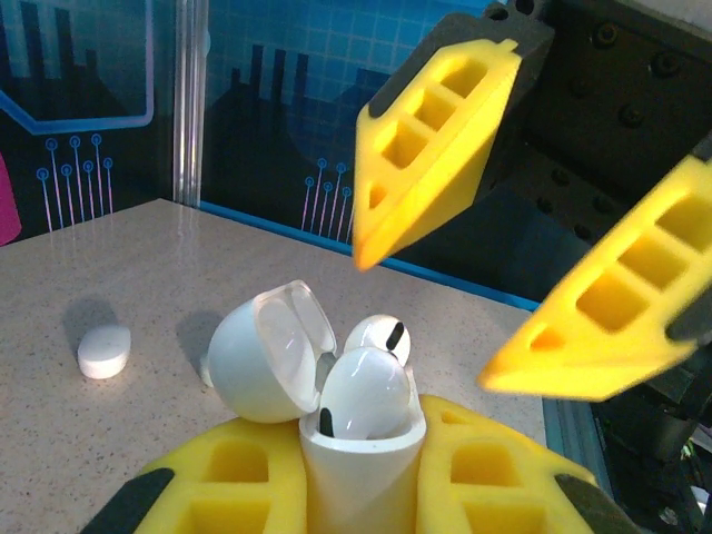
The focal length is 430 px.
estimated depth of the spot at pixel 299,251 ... 0.727 metres
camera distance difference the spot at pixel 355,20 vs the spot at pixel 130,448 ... 0.343 metres
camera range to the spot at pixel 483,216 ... 0.717 metres
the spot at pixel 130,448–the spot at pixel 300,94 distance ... 0.607 metres
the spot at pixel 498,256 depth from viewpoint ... 0.731 metres
